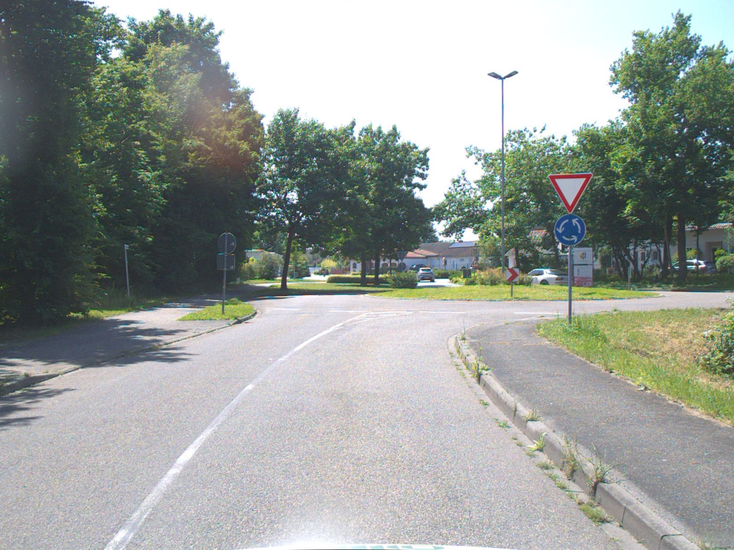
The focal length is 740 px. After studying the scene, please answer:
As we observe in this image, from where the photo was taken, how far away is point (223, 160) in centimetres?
3837

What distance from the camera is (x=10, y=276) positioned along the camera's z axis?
19342 millimetres

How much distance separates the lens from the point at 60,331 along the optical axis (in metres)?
18.8

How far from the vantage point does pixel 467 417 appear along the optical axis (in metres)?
7.84

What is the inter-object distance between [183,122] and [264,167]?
997 cm

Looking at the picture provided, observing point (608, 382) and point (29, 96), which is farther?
point (29, 96)

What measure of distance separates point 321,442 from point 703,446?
321 centimetres

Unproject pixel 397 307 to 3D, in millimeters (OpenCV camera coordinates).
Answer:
(1140, 1151, 27371)

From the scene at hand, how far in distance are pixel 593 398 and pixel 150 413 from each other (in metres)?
4.82

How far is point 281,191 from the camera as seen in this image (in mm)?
41926

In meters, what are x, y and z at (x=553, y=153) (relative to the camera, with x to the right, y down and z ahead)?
(13.69, -8.53, 54.79)

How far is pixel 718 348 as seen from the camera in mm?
12164

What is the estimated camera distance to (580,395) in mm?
8379

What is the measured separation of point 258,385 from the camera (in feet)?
32.1

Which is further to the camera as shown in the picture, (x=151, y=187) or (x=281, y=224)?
(x=281, y=224)

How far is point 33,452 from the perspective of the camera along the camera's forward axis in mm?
6392

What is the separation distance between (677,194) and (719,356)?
36292 millimetres

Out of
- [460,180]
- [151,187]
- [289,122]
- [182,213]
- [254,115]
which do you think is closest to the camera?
[151,187]

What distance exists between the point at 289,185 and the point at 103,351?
1079 inches

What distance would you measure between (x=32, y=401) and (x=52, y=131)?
11894 millimetres

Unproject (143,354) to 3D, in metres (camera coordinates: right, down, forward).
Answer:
(-4.31, 1.45, 14.17)

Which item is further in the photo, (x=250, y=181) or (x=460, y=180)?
(x=460, y=180)

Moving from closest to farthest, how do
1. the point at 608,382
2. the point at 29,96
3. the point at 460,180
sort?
1. the point at 608,382
2. the point at 29,96
3. the point at 460,180
